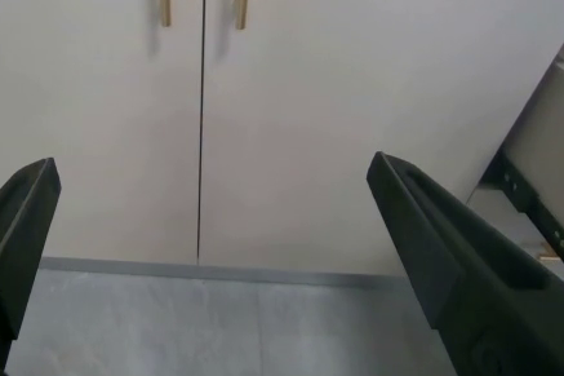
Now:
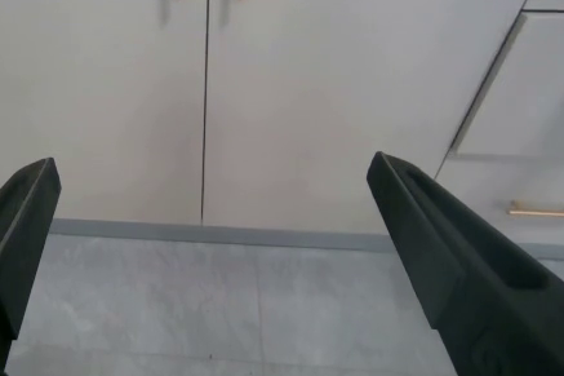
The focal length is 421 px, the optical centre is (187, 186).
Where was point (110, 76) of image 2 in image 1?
[93, 112]
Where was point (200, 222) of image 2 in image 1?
[196, 262]
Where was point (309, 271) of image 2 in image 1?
[314, 312]
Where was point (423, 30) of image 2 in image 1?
[451, 63]
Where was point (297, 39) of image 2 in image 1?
[306, 72]
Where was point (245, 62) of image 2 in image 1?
[246, 97]
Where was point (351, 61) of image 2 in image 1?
[367, 97]
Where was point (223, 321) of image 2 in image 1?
[222, 370]
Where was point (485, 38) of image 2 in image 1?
[522, 72]
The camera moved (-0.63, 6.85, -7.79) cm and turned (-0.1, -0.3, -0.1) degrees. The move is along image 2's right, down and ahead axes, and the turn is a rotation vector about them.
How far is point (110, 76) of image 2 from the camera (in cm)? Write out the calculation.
Match in image 1: (93, 112)
Lens distortion: small
Without the rotation = (93, 112) rotated by (0.1, 0.3, 0.1) degrees = (95, 111)
Shift in y = 111 − 76 = 35 px
Pixels from centre = 111 − 186 = -75 px
Depth = (focal length × move down − pixels from centre × move ahead) / shift = (421 × 6.85 − (-75) × (-7.79)) / 35 = (2883.85 − 584.25) / 35 = 2299.6 / 35 = 65.7 cm
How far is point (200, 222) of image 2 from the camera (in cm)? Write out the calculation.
Match in image 1: (196, 262)
Lens distortion: small
Without the rotation = (196, 262) rotated by (0.1, 0.3, 0.1) degrees = (198, 261)
Shift in y = 261 − 222 = 39 px
Pixels from centre = 261 − 186 = 75 px
Depth = (focal length × move down − pixels from centre × move ahead) / shift = (421 × 6.85 − 75 × (-7.79)) / 39 = (2883.85 − (-584.25)) / 39 = 3468.1 / 39 = 88.9 cm
